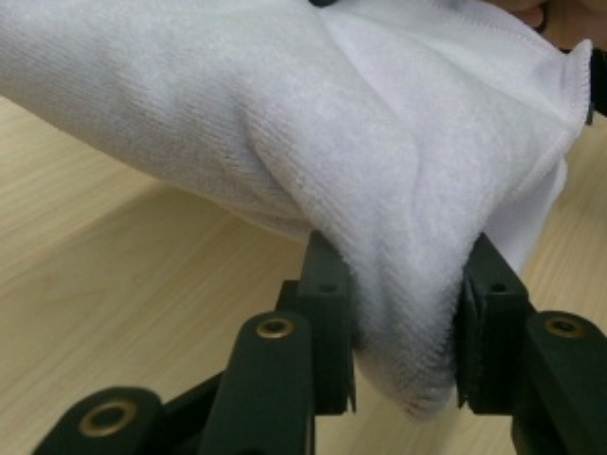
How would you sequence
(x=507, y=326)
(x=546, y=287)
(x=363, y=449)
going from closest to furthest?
(x=507, y=326) < (x=363, y=449) < (x=546, y=287)

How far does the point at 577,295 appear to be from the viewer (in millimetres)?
265

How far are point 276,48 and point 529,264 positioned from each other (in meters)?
0.238

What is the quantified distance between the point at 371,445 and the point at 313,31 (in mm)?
166

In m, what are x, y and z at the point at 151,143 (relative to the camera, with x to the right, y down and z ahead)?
(-0.035, -0.020, 0.108)

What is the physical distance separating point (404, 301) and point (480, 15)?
0.157 m

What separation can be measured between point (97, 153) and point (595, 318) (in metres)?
0.310

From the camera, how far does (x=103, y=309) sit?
20.9 cm

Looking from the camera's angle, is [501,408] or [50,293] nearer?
[501,408]

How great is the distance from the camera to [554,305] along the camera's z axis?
0.256 metres

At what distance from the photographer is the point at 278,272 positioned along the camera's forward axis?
23.7 cm

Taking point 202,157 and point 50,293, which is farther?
point 50,293

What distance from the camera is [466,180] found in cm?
9.0

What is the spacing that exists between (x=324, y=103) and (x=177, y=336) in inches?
5.86

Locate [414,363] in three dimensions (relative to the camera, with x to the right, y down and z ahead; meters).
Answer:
(0.022, 0.027, 0.085)

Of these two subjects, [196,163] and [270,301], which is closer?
[196,163]

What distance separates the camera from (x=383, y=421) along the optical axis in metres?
0.198

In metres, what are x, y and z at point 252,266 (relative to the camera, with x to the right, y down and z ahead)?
(-0.026, 0.020, 0.236)

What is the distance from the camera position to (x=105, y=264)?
0.223 m

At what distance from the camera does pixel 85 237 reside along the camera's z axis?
230 mm

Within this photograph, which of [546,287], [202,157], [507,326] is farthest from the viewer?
[546,287]

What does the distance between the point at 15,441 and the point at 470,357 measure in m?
0.173

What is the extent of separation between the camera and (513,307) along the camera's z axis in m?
0.073
